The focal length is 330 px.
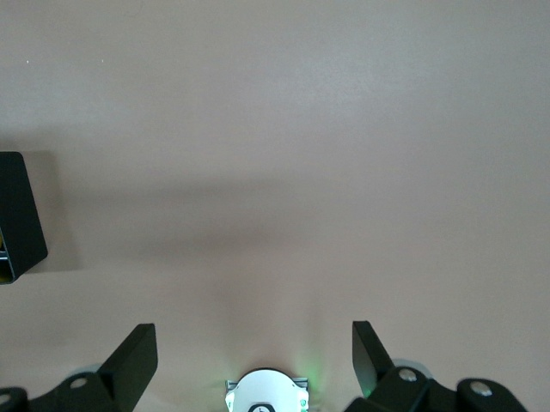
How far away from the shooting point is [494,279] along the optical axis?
26.51 inches

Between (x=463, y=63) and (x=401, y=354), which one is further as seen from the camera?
(x=401, y=354)

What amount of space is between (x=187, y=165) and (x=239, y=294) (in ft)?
0.952

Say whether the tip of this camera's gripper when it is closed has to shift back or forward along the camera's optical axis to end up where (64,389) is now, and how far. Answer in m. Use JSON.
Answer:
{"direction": "back", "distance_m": 0.063}

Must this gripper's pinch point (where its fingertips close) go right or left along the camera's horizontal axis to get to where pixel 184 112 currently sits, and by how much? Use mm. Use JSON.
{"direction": "left", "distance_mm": 162}

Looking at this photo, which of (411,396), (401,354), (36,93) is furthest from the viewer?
(401,354)

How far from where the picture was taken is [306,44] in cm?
58.1

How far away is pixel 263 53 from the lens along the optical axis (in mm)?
588

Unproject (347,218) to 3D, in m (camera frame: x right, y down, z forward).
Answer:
(0.139, 0.022, 0.656)

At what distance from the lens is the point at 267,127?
0.619m

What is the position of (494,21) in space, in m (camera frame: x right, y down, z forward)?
(0.370, -0.316, 0.560)

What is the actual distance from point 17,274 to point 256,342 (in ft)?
1.574

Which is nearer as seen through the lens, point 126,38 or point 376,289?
point 126,38

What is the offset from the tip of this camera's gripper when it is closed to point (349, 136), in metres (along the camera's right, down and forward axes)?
(0.145, -0.191, 0.453)

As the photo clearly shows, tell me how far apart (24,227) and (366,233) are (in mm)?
656

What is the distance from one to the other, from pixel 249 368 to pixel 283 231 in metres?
0.338

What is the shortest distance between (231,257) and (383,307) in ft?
1.105

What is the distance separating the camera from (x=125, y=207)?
0.669 meters

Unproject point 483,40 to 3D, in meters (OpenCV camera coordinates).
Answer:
(0.356, -0.288, 0.568)

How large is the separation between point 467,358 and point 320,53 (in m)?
0.707

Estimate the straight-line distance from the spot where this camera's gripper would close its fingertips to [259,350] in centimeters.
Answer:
63.2

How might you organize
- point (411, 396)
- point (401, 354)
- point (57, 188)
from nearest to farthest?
point (411, 396) → point (57, 188) → point (401, 354)

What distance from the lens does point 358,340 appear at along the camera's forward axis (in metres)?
0.144

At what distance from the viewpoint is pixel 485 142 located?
60.9 cm

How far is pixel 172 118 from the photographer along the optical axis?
62.2 cm

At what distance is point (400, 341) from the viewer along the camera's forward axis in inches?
28.26
